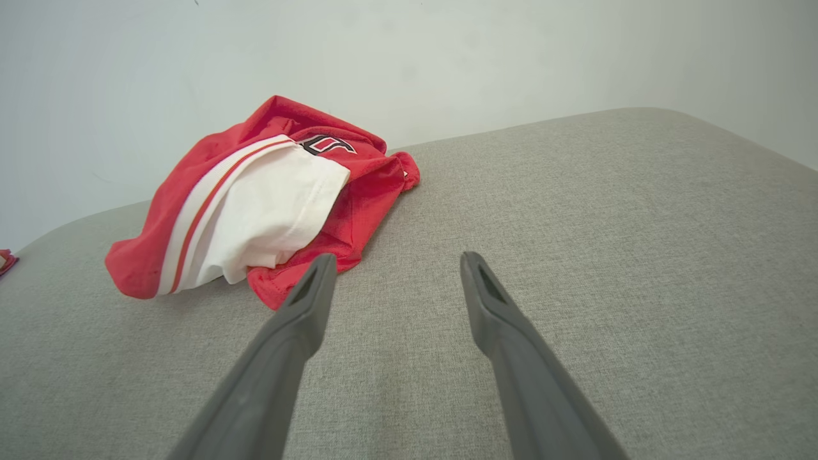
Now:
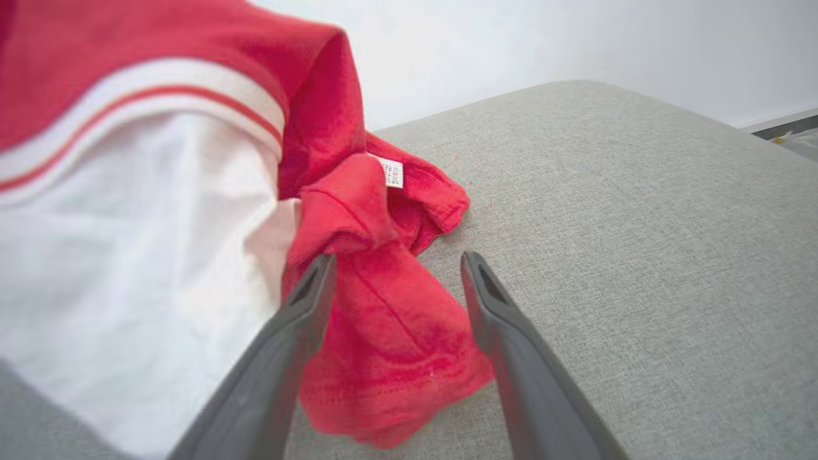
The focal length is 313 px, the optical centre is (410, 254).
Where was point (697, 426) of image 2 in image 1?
out of view
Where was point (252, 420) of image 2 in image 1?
on the gripper
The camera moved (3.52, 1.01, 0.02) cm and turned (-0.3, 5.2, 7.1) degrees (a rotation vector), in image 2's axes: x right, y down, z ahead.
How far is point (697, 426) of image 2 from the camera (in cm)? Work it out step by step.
Match in image 1: out of view, so can't triangulate
Depth ≈ 12.5 cm
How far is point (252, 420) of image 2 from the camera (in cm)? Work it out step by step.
Match in image 1: it moves with the camera, so can't triangulate
Depth ≈ 5.7 cm
